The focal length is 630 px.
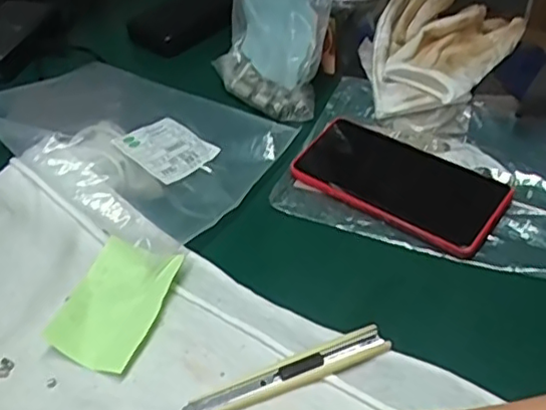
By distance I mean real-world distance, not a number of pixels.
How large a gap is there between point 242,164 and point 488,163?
0.201 metres

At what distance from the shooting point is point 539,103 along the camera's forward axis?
1.767ft

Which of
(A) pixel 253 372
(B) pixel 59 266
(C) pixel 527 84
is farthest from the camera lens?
(C) pixel 527 84

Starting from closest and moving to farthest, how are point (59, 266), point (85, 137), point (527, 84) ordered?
point (59, 266)
point (85, 137)
point (527, 84)

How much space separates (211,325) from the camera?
1.388 ft

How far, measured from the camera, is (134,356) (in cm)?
40.4

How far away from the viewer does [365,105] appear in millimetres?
613

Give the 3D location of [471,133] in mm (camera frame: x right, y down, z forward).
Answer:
(179, -65, 574)

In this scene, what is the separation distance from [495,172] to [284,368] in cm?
24.0

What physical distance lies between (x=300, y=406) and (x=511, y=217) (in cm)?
22.3

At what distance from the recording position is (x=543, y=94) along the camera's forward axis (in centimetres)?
53.2

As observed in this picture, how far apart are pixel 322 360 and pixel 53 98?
33.7 centimetres

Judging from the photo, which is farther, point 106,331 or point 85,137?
point 85,137

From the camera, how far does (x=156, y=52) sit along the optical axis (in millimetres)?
695

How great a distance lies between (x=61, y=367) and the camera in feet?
1.320

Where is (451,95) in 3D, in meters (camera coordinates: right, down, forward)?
(0.155, -0.095, 0.553)

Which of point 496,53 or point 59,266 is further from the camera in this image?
point 496,53

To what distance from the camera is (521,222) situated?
478 mm

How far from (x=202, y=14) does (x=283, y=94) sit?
0.440ft

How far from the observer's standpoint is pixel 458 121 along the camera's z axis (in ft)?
1.891

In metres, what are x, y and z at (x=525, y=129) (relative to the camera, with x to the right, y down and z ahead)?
(0.220, -0.066, 0.556)

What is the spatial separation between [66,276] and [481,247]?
299 millimetres
